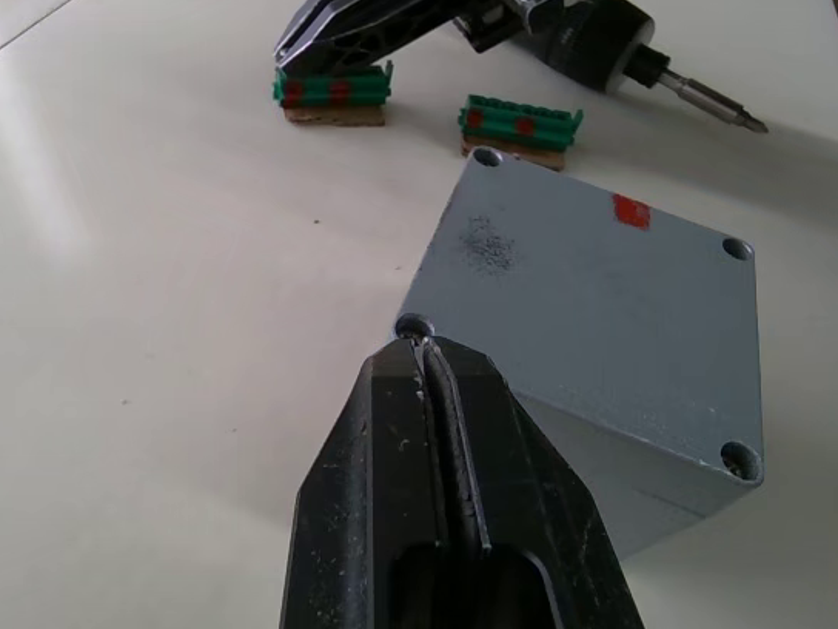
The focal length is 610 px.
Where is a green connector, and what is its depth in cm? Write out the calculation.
Position in the image: (530, 127)
Opposite edges: (459, 115), (575, 131)
Span in the image = sqrt((575 - 459)^2 + (131 - 115)^2) = 117 px
True span: about 4.8 cm
Distance from the camera = focal length * true span / span in the image = 610 * 4.8 / 117 = 25.0 cm
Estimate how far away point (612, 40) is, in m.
0.272
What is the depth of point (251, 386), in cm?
17.7
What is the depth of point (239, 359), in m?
0.182
